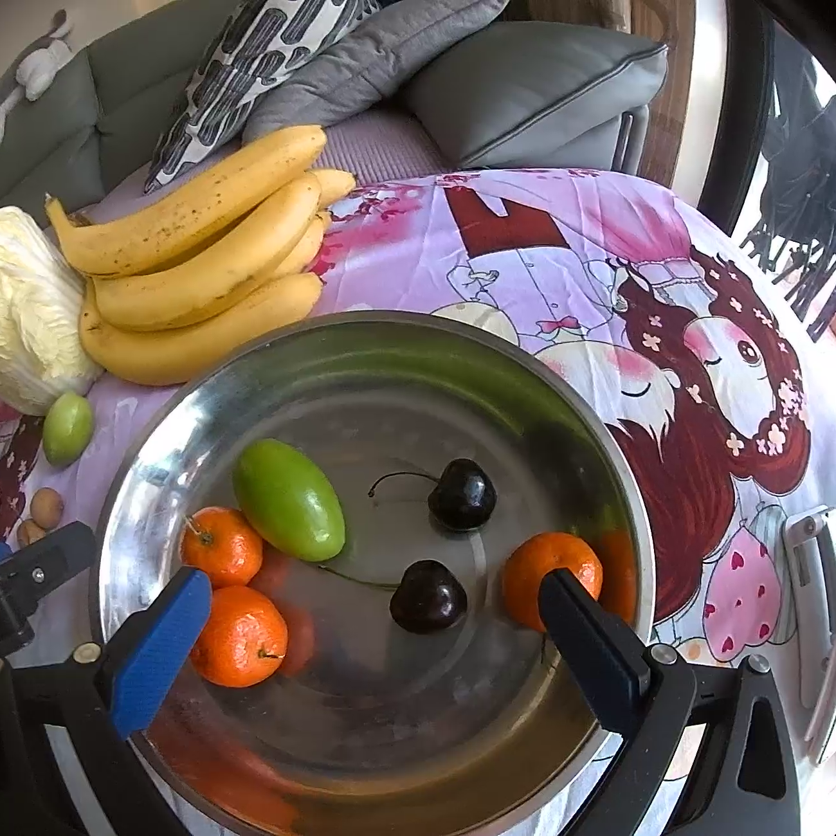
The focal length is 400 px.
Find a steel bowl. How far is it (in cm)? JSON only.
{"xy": [380, 726], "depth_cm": 13.1}
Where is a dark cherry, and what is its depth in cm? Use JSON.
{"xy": [429, 599], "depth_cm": 13.5}
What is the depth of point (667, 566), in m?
0.132
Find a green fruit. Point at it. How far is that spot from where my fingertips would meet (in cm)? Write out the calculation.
Where the fingertips would meet: at (374, 562), depth ~ 12.9 cm
Green fruit: at (283, 492), depth ~ 14.8 cm
Ahead = object depth - fingertip depth = 14.8 - 12.9 = 1.9 cm
Right of the fingertips ~ -3.5 cm
Down from the fingertips ~ -2.2 cm
Straight-line distance = sqrt(ahead**2 + right**2 + down**2) = sqrt(1.9**2 + (-3.5)**2 + (-2.2)**2) = 4.5 cm
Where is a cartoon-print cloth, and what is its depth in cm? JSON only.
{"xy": [594, 271], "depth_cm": 21.5}
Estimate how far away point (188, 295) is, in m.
0.193
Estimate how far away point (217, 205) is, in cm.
17.9
